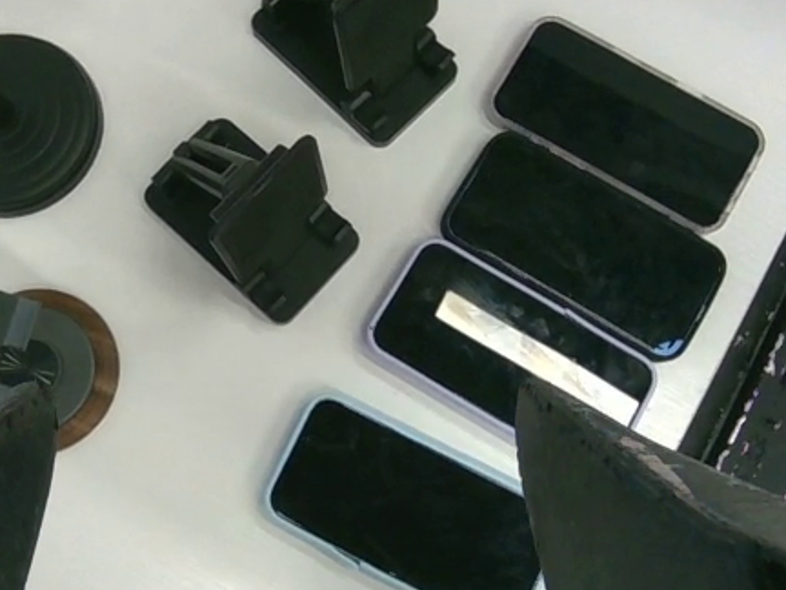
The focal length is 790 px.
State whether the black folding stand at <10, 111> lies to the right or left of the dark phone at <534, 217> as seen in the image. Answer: left
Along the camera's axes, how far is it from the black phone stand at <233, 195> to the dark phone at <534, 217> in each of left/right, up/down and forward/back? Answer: right 16.4 cm, down 0.2 cm and forward 7.6 cm
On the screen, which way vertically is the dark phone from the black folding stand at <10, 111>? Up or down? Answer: down
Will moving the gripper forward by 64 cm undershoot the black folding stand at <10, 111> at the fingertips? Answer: no
